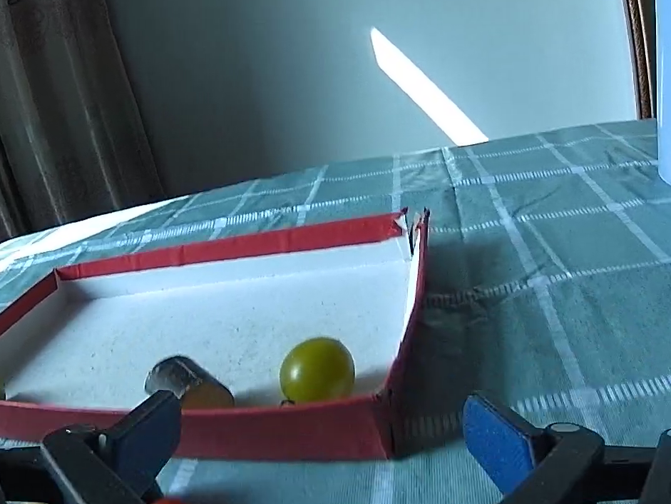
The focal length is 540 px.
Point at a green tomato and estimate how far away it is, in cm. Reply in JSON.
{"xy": [319, 370], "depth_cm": 23.2}
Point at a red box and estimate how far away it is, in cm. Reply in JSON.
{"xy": [77, 344], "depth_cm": 36.4}
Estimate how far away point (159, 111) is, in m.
1.343
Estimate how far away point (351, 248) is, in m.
0.373
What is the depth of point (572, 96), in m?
0.941
